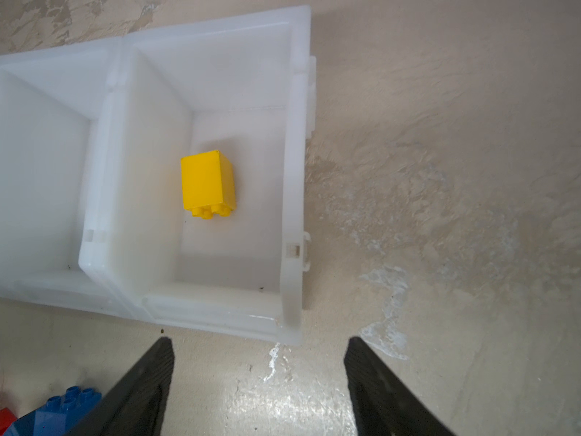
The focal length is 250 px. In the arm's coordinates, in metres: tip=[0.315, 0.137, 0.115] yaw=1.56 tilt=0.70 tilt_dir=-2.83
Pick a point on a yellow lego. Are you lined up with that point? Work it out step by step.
Yellow lego: pixel (206, 168)
Where the gripper would land if lowered vertically: (280, 323)
Offset right in the picture ≈ -0.055 m
Offset up in the picture ≈ 0.097 m
Picture right, in the arm's axes = (cos(yaw), sin(yaw)) = (cos(1.56), sin(1.56)) = (0.011, 1.000)
Picture up, in the arm's axes = (-sin(yaw), cos(yaw)) = (-1.000, 0.011)
Move = offset right · picture right + offset up · picture up = -0.055 · (0.011, 1.000) + 0.097 · (-1.000, 0.011) = (-0.098, -0.054) m
New position = tip + move = (0.315, 0.137) + (-0.098, -0.054) = (0.217, 0.083) m
Distance to move = √((-0.098)² + (-0.054)²) = 0.112 m
Lined up (within 0.02 m)? 0.112 ≥ 0.02, so no
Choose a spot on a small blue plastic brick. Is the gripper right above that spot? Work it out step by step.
Small blue plastic brick: pixel (66, 409)
Where the gripper would land if lowered vertically: (280, 323)
Offset right in the picture ≈ -0.180 m
Offset up in the picture ≈ -0.075 m
Picture right, in the arm's axes = (cos(yaw), sin(yaw)) = (cos(1.56), sin(1.56)) = (0.011, 1.000)
Picture up, in the arm's axes = (-sin(yaw), cos(yaw)) = (-1.000, 0.011)
Move = offset right · picture right + offset up · picture up = -0.180 · (0.011, 1.000) + (-0.075) · (-1.000, 0.011) = (0.073, -0.181) m
New position = tip + move = (0.315, 0.137) + (0.073, -0.181) = (0.388, -0.044) m
Distance to move = √(0.073² + (-0.181)²) = 0.195 m
Lined up (within 0.02 m)? 0.195 ≥ 0.02, so no
